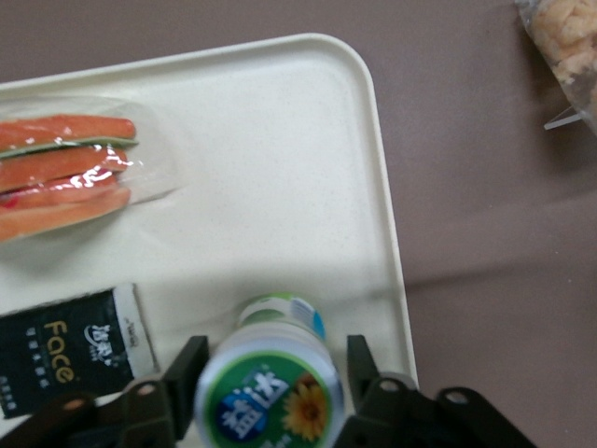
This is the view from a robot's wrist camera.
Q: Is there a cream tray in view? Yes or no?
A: Yes.
